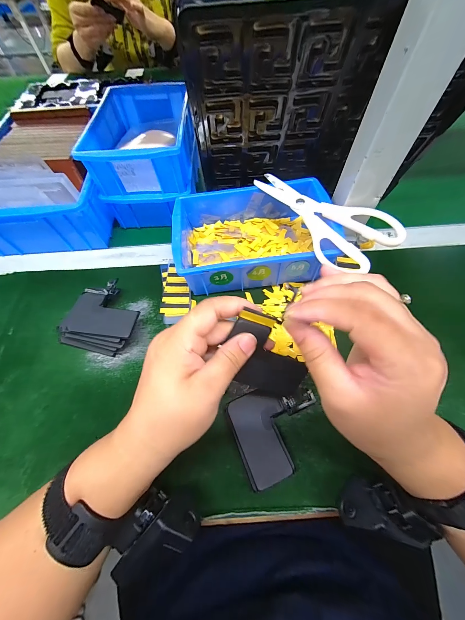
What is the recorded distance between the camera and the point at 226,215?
36.0 centimetres

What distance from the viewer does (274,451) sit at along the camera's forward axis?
213 millimetres

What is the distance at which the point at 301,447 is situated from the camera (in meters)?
0.233

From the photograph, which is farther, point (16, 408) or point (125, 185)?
point (125, 185)

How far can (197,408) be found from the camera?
142 mm

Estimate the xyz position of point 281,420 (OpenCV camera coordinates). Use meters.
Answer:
(0.051, 0.114, 0.243)

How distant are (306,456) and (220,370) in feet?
0.497

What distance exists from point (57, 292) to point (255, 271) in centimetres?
28.2

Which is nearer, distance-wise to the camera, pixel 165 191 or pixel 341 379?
pixel 341 379

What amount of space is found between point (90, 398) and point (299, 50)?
0.395 m

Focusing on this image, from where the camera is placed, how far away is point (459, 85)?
0.238m

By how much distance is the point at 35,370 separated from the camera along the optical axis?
0.921ft

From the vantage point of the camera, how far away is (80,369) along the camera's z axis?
0.277m

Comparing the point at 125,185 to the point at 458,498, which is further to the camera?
the point at 125,185

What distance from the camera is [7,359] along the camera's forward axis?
288mm

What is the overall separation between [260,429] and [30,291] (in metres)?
0.364

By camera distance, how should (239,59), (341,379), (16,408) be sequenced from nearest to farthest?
(341,379), (239,59), (16,408)

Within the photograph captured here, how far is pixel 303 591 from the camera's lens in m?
0.195

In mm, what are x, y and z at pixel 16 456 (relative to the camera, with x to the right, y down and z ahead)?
(-215, 147, 235)

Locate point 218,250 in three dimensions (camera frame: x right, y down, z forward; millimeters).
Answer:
(-20, -84, 330)

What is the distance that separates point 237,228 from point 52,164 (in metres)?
0.298

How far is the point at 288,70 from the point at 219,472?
1.251ft

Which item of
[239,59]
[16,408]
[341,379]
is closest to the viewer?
[341,379]
